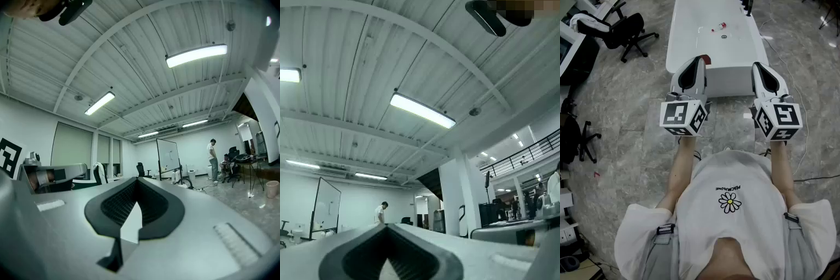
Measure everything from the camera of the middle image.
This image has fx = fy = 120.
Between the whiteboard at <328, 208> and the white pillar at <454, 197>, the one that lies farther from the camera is the white pillar.
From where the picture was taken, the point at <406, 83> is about 1.74 m away.
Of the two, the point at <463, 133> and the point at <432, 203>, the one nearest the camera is the point at <463, 133>.
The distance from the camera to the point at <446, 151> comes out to 3.44 m.
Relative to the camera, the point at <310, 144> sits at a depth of 2.27 m.
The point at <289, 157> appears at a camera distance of 2.34 m.
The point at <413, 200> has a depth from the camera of 5.18 m.
